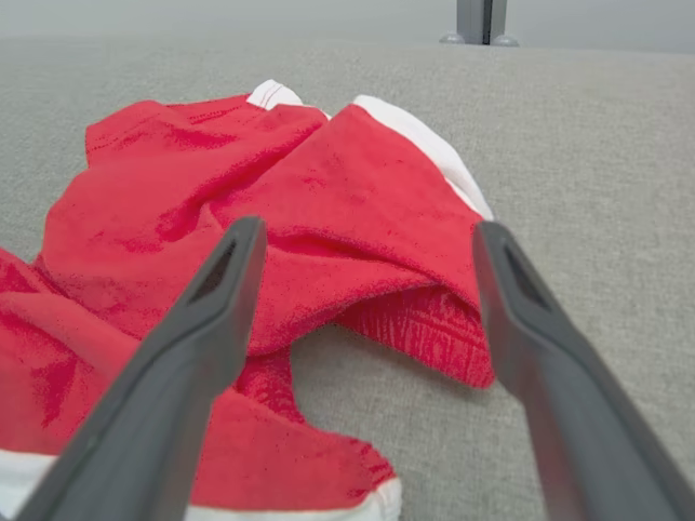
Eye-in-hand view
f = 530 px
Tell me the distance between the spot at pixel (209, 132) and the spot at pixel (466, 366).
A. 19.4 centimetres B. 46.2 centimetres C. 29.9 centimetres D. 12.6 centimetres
A
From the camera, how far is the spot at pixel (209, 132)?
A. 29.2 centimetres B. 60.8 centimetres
A
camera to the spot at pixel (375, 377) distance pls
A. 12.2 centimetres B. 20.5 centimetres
B
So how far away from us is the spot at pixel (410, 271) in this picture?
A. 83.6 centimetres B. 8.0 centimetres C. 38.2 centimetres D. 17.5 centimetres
D
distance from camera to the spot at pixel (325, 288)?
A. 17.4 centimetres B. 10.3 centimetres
A
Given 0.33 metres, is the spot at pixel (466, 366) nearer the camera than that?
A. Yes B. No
A
